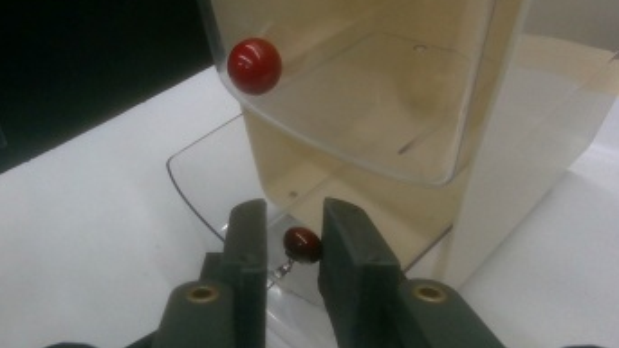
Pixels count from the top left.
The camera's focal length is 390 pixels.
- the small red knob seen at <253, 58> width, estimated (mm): 16
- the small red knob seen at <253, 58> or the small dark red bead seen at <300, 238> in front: small dark red bead
